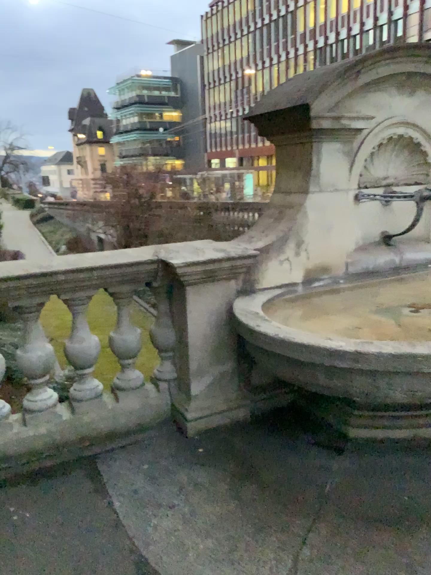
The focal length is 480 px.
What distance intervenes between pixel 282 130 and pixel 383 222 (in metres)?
1.03

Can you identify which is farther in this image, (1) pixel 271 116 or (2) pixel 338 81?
(1) pixel 271 116

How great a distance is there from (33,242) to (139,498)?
1423mm

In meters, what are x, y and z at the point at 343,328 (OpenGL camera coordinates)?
(0.84, -0.30, -3.11)

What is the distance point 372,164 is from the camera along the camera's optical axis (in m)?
3.19

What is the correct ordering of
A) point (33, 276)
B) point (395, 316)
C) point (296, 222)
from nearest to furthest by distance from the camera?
point (33, 276) → point (296, 222) → point (395, 316)

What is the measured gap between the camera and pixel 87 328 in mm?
2674

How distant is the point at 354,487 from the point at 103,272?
1660mm

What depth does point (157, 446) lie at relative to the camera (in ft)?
8.85

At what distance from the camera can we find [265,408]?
2.96 metres

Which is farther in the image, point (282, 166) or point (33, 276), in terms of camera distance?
point (282, 166)

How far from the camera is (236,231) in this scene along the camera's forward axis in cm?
300

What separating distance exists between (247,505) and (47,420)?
120 cm

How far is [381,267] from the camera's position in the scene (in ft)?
10.8

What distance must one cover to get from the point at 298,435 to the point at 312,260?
106cm

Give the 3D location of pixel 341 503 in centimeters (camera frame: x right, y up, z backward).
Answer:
(58, -102, -220)

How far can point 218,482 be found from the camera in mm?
2373

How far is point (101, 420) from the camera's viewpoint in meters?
2.76

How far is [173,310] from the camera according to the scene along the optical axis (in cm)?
283

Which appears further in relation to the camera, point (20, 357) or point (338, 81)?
point (338, 81)

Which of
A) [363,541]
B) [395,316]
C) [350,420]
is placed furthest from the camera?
[395,316]

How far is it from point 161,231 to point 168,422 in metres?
1.17

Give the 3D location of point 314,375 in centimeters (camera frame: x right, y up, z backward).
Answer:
(44, -42, -212)
